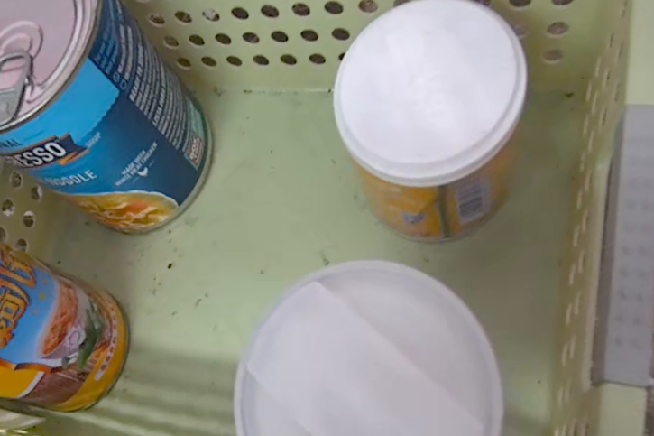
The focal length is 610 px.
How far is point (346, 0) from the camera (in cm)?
25.6
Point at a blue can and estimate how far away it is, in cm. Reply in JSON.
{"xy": [45, 71], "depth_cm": 23.7}
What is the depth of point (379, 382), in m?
0.148
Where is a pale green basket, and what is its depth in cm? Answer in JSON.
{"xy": [255, 14], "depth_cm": 27.7}
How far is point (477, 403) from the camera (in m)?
0.141
